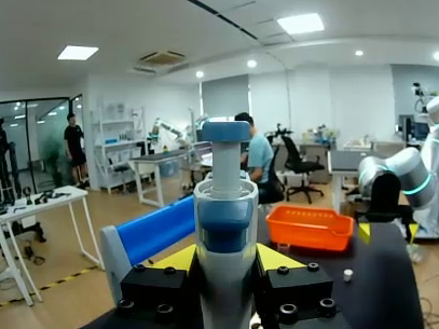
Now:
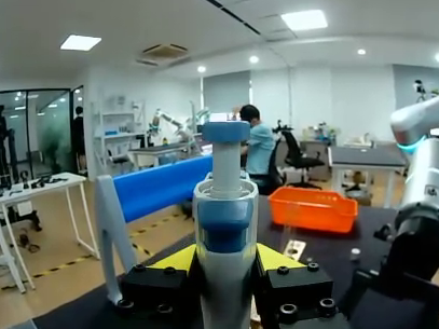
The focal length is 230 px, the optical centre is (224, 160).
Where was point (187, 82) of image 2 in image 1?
[185, 87]
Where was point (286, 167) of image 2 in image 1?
[286, 171]
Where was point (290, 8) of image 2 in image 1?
[286, 12]
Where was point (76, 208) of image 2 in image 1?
[79, 220]
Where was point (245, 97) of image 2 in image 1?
[244, 101]
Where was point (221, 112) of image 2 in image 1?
[220, 116]
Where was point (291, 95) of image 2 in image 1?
[290, 98]
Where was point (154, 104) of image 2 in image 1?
[154, 110]
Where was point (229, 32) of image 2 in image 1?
[226, 38]
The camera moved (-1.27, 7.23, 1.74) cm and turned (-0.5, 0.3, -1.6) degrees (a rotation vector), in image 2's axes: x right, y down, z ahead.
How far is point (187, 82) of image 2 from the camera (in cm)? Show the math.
Same point in image 1: (185, 87)
Lens distortion: too large to triangulate
Depth ≈ 623.0 cm
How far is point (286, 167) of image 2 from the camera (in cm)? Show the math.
Same point in image 1: (286, 171)
Lens distortion: small
Corrected for the turn = (286, 171) rotated by (0.5, -0.3, 1.6) degrees = (284, 171)
Parallax in y = 171 − 167 = 4 px, too small to triangulate
Depth ≈ 399.1 cm
